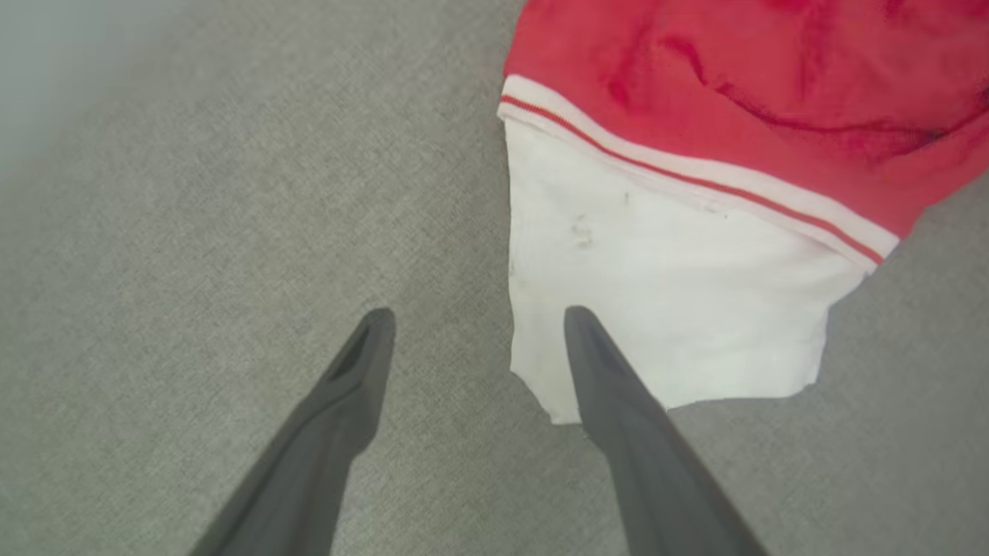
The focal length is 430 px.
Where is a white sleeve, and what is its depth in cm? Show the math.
Pixel: (665, 311)
Edge pixels: (508, 259), (815, 380)
Apparent size = sqrt((815 - 508)^2 + (380 - 259)^2) = 330 px
Actual size: about 13.2 cm
Depth = focal length * actual size / apparent size = 430 * 13.2 / 330 = 17.2 cm
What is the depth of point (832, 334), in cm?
17.2
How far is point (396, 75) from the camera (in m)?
0.202
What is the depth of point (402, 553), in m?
0.170
